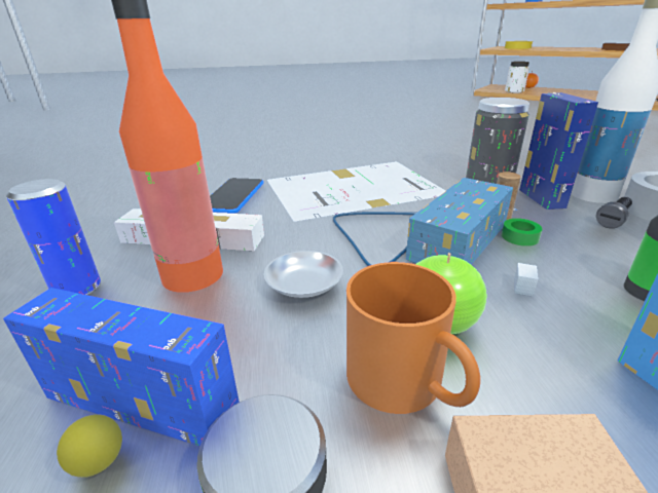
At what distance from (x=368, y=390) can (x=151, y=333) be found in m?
0.171

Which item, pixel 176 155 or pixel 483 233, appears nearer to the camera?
pixel 176 155

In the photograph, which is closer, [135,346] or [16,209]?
[135,346]

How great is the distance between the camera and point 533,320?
1.356 feet

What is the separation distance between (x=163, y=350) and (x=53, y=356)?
10.8 cm

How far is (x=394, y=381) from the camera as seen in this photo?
0.302 metres

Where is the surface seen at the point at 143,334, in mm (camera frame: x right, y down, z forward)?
(-130, 62, 276)

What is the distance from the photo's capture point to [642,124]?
0.607m

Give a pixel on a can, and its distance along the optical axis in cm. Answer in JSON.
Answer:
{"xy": [55, 235], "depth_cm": 42.1}

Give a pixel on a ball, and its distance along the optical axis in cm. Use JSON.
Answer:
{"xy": [88, 446], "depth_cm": 26.4}

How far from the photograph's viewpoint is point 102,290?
0.480 m

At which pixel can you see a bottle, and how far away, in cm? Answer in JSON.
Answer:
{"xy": [165, 161], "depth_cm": 39.5}

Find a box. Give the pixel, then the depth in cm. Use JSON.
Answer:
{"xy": [556, 148], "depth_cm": 61.5}

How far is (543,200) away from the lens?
2.155 ft

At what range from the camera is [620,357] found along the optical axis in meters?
0.359

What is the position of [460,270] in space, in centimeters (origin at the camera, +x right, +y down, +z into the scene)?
(12.3, 2.3, 36.8)

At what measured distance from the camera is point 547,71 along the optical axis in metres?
2.301

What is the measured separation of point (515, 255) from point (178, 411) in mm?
448

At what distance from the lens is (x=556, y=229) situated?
1.935 ft

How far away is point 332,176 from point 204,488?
65.1 cm

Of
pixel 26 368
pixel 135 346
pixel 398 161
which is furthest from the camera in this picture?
pixel 398 161
